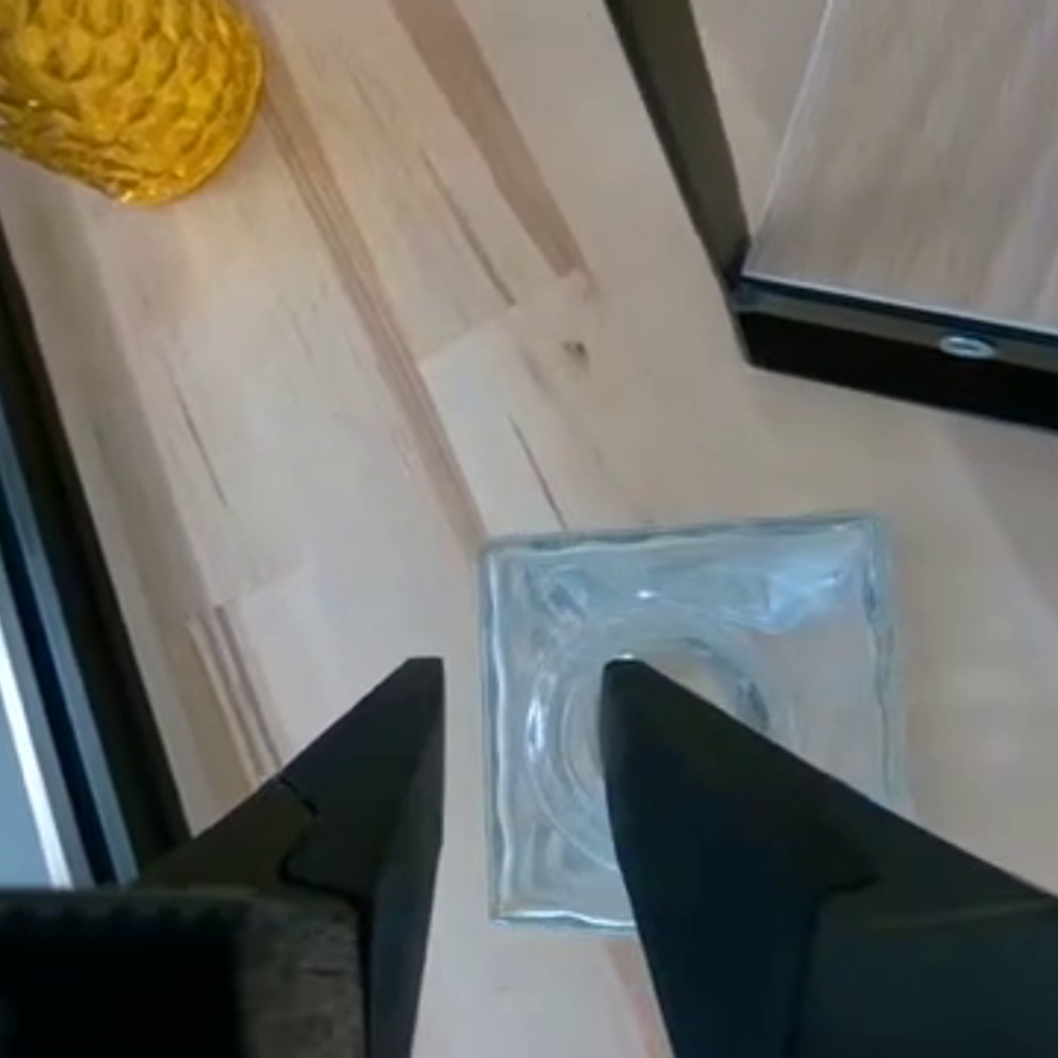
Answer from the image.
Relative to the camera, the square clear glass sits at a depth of 162 millimeters.
